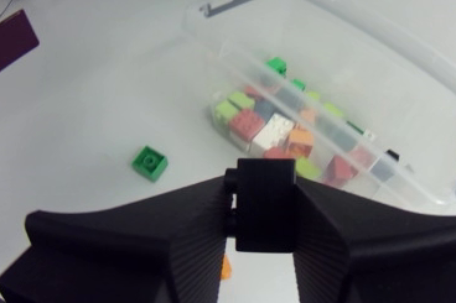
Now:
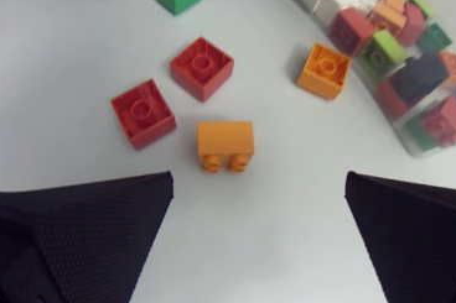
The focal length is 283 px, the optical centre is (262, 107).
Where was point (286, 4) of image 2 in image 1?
[227, 146]
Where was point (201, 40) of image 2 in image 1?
hidden
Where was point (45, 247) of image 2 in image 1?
on the gripper
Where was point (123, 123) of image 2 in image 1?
hidden
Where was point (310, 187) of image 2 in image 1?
[273, 274]
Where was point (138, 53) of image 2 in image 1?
hidden
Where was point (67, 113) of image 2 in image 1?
hidden
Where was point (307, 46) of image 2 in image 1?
hidden
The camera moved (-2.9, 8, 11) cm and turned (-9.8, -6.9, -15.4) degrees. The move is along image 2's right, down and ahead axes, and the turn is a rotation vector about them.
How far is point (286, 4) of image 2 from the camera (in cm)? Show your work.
In image 1: (227, 146)
Lens distortion: too large to triangulate
Estimated depth ~ 25.6 cm
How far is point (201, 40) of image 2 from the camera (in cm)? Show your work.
In image 1: hidden, so can't triangulate
Estimated depth ~ 19.3 cm
